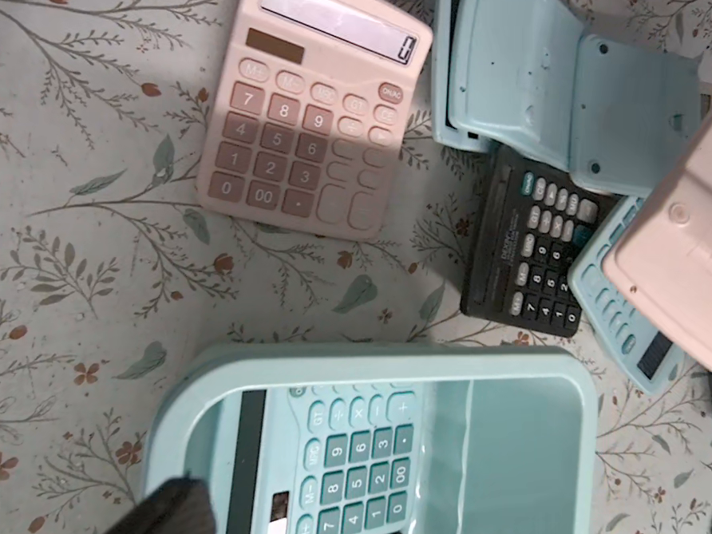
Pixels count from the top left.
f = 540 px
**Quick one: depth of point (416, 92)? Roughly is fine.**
15 in

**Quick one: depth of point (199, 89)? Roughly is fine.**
13 in

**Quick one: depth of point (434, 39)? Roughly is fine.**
14 in

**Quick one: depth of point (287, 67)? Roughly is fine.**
13 in

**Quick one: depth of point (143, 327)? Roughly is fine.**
14 in

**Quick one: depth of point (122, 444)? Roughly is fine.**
14 in

